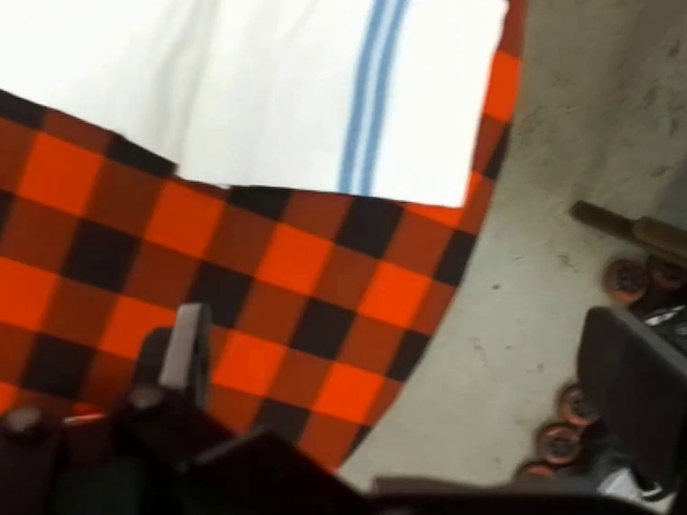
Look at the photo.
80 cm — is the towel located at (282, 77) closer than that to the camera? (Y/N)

Y

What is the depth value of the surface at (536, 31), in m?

1.167

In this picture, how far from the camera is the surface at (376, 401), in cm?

49.4

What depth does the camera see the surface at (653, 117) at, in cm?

127.8

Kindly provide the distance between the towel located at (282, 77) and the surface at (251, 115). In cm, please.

2.9

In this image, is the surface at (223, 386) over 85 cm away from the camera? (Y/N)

N

